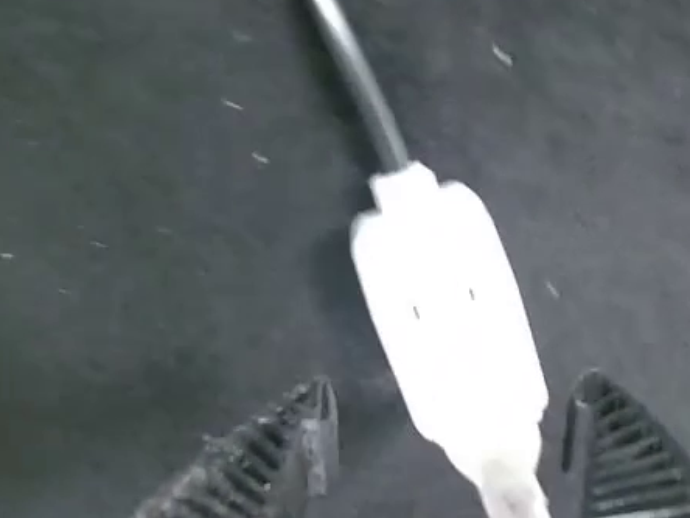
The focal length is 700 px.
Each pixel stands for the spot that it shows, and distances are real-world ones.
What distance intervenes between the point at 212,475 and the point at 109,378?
7.6cm

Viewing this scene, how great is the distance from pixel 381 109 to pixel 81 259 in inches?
2.85

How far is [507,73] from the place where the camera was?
5.88 inches

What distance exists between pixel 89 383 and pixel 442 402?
83 millimetres

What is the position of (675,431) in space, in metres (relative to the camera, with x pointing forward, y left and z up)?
(0.184, -0.088, -0.046)

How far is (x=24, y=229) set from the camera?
0.153 meters

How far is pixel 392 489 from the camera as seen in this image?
183mm

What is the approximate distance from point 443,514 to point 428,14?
0.126m

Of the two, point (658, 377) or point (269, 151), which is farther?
point (658, 377)

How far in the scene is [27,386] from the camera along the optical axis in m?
0.166

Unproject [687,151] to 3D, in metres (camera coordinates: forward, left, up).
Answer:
(0.158, -0.077, 0.024)

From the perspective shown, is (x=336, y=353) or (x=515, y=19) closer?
(x=515, y=19)

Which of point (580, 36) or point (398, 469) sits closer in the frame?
point (580, 36)

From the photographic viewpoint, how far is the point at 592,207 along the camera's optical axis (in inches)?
6.33

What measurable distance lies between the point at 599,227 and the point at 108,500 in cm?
13.8

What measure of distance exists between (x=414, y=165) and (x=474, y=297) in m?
0.031

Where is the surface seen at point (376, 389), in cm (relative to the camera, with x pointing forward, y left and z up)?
(17.3, -0.8, -3.2)

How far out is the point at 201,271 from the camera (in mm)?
159

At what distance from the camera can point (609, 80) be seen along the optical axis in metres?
0.151

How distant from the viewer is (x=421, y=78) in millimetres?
148

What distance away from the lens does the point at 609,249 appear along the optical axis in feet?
0.540
